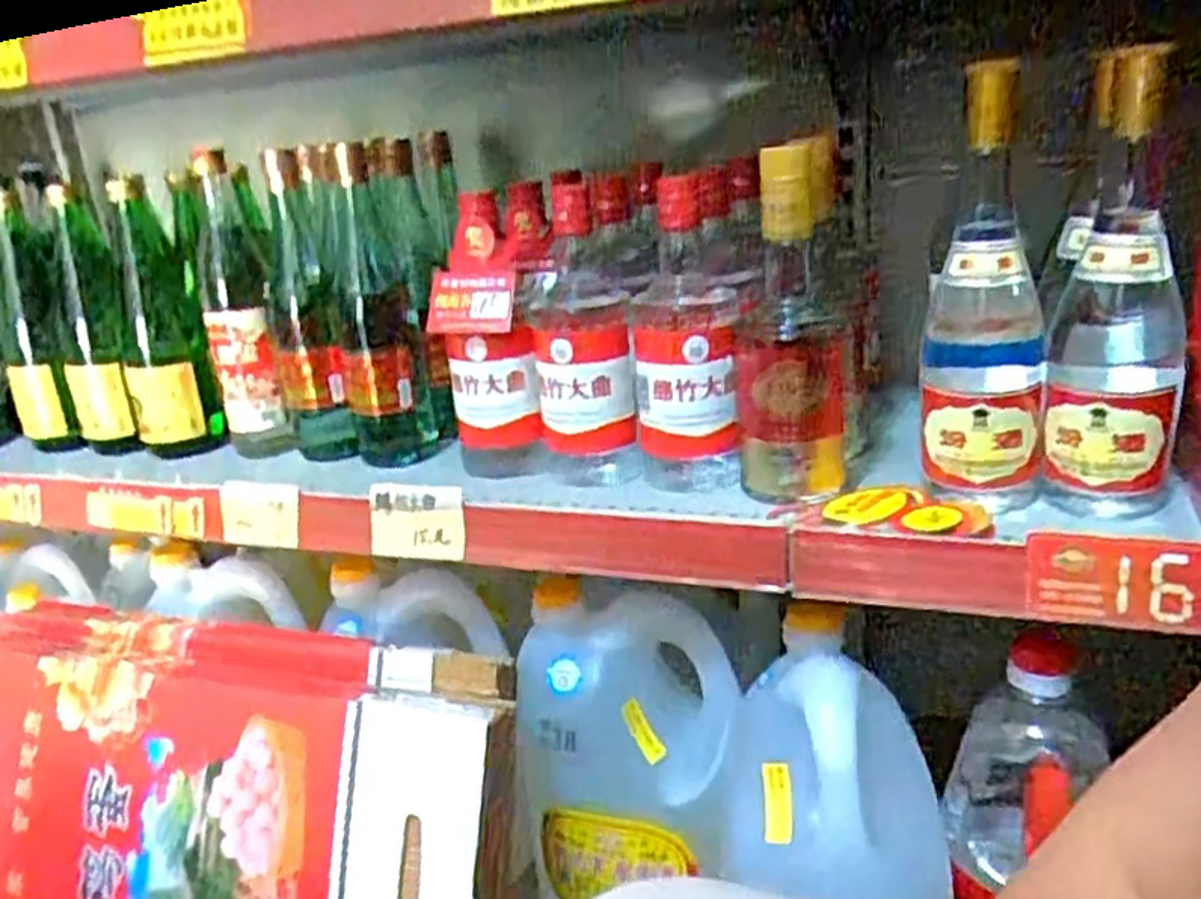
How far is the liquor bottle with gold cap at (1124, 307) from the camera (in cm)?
55.7
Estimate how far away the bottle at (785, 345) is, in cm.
62.7
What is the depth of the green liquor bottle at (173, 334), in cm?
83.0
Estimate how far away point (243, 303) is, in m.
0.78
